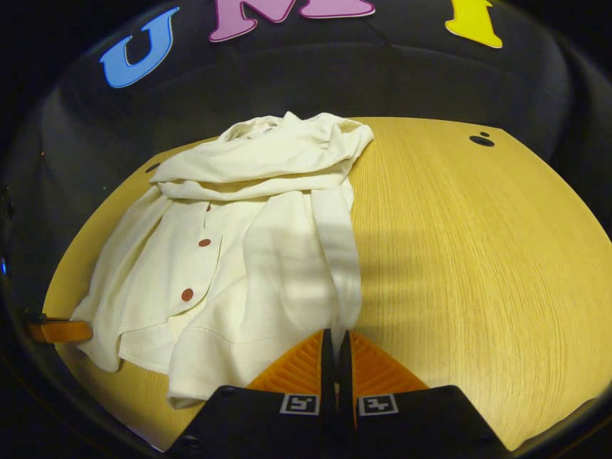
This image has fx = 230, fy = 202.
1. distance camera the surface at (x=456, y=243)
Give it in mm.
roughly 176 mm
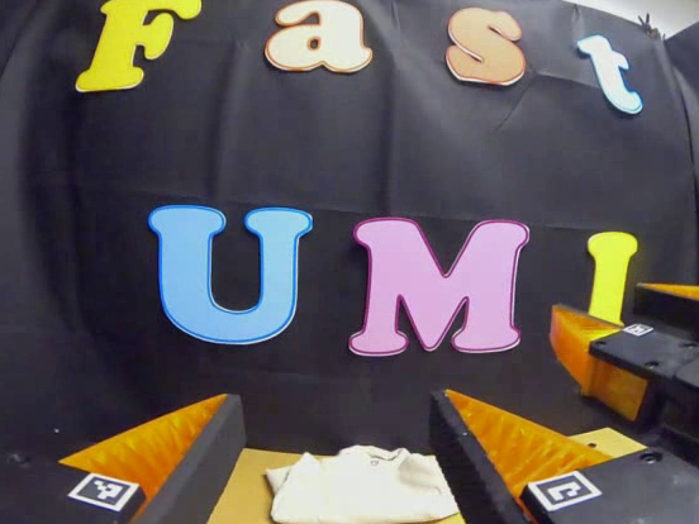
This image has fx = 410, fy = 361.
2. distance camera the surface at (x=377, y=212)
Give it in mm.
roughly 763 mm
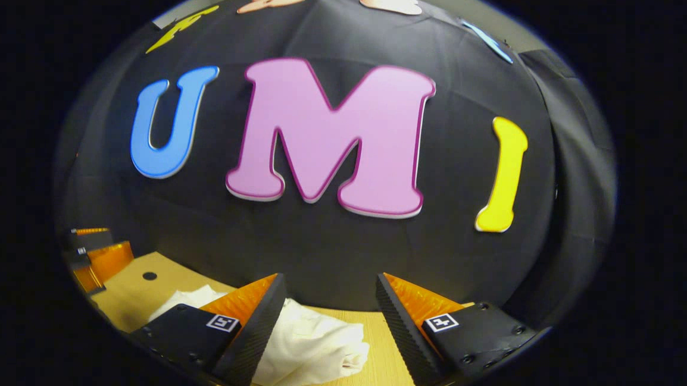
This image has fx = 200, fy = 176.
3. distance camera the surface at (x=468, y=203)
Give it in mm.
roughly 317 mm
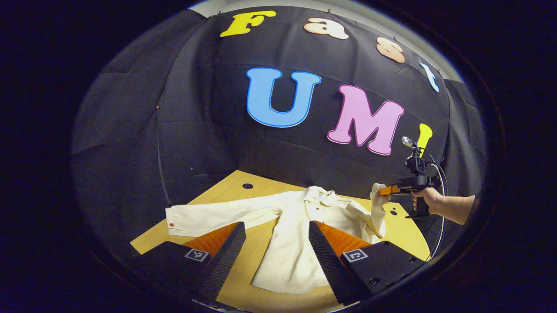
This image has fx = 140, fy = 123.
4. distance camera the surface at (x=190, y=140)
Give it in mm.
roughly 674 mm
